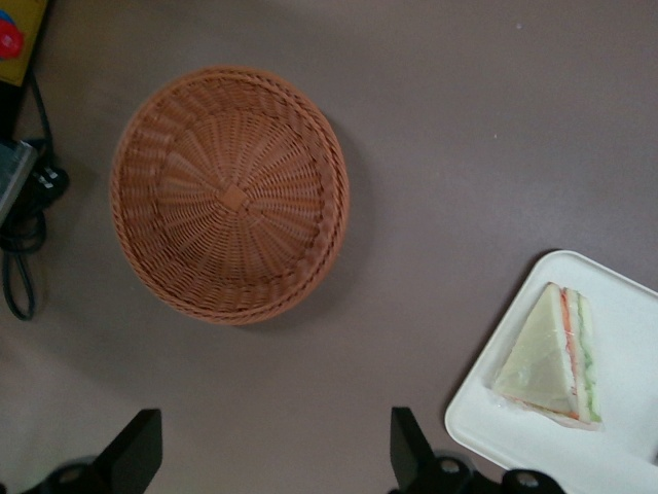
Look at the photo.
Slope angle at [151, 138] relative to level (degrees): 57
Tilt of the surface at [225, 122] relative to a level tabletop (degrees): 8
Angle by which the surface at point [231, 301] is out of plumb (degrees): 42
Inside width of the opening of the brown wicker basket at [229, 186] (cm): 27.2
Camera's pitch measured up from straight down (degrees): 11
